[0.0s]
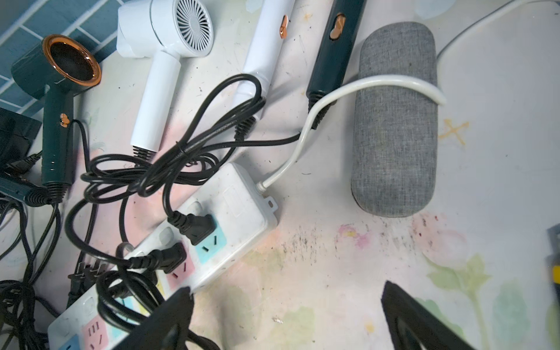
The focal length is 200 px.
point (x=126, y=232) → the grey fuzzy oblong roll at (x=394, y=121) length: 34.8 cm
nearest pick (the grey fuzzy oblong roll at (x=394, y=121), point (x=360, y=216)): The grey fuzzy oblong roll at (x=394, y=121)
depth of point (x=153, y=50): 28.0 cm
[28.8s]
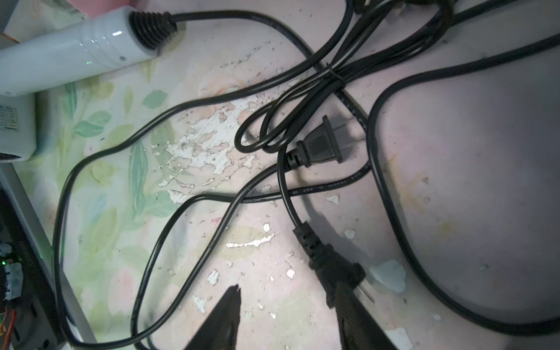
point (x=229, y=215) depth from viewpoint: 14.6 cm
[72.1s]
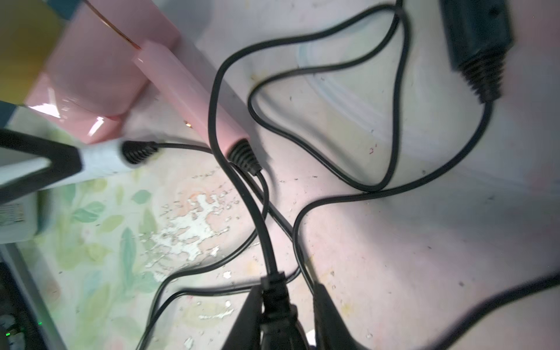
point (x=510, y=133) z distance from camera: 14.3 cm
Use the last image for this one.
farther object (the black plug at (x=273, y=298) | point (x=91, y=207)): Point (x=91, y=207)
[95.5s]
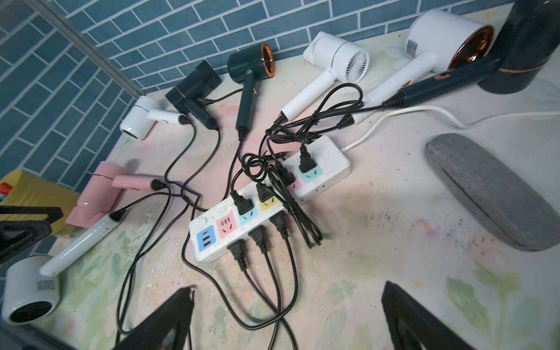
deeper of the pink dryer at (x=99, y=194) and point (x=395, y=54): The pink dryer at (x=99, y=194)
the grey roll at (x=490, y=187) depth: 23.1 cm
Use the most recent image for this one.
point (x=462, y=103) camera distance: 31.9 cm
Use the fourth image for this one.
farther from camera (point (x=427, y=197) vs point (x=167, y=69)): Point (x=167, y=69)
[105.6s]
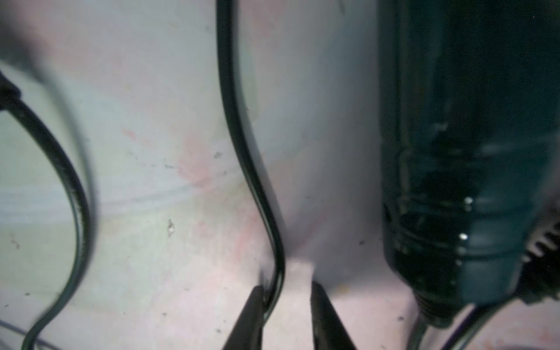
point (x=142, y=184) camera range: 8.8 cm
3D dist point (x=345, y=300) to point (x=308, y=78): 9.6 cm
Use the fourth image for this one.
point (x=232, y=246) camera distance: 32.3 cm
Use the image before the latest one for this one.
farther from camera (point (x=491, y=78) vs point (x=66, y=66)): Point (x=66, y=66)
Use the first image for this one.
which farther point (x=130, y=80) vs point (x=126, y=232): Point (x=130, y=80)
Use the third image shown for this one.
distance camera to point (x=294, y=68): 18.6 cm
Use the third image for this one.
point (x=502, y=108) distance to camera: 14.5 cm
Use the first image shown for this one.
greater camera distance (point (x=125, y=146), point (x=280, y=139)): Point (x=125, y=146)
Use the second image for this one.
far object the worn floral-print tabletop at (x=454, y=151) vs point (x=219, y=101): Point (x=219, y=101)
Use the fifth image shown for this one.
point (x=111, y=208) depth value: 9.3 cm
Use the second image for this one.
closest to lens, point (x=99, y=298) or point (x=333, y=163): Point (x=333, y=163)
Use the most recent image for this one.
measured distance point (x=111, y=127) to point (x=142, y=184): 2.4 cm
